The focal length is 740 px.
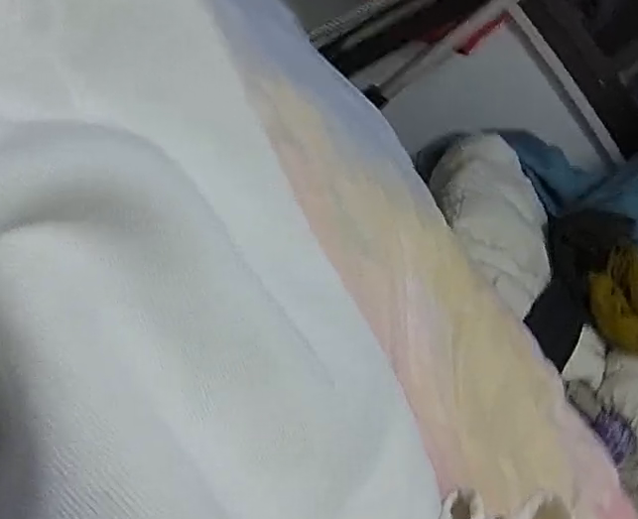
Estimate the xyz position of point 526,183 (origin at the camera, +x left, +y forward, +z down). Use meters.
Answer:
(-0.444, 1.560, -0.172)

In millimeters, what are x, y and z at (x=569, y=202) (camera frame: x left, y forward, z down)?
(-555, 1600, -139)

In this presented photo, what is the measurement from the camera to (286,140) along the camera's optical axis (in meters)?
0.513

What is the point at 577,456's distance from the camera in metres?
0.722

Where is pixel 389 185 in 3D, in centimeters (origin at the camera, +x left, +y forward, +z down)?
(-5.9, 62.3, -6.2)

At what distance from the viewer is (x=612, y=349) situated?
1425 mm

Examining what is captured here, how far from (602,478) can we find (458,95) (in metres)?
1.245

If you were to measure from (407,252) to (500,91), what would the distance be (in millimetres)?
1336

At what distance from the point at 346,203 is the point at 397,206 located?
8.4 centimetres

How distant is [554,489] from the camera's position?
2.113ft

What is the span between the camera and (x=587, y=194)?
64.67 inches

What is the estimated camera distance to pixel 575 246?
1.517 metres

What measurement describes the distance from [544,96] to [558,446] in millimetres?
1277

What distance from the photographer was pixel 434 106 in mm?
1836

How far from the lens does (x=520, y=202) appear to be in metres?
1.479

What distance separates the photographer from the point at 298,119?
0.545 meters
